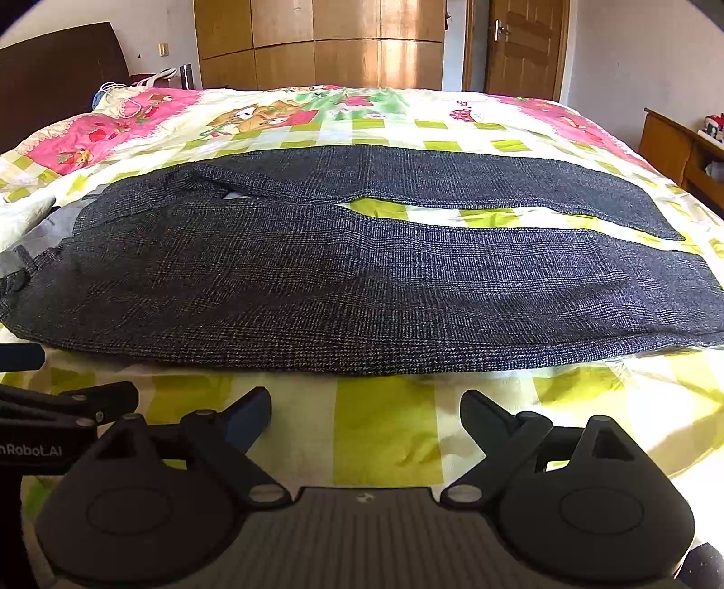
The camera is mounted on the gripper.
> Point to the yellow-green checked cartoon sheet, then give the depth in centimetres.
x=385, y=435, 15.0 cm
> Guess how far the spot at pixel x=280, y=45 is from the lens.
162.5 cm
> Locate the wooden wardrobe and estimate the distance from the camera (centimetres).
x=316, y=41, 161.5 cm
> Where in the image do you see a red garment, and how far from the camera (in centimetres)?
The camera can't see the red garment from here.
